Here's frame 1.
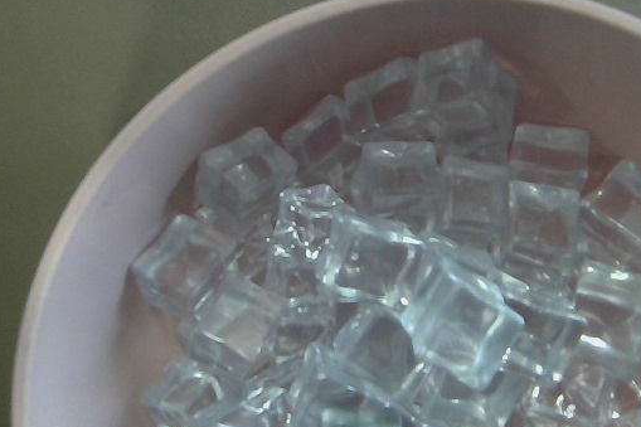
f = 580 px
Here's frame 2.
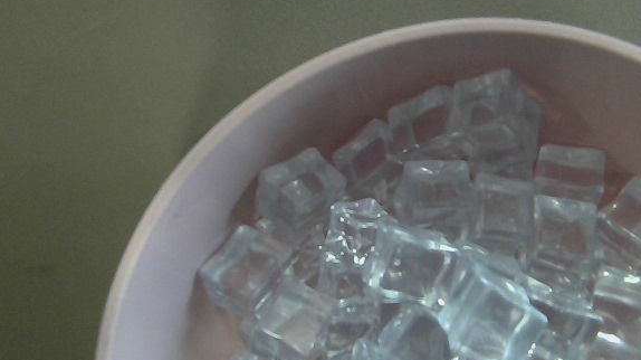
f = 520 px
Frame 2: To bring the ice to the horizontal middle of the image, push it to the left.
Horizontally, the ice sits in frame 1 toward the right.
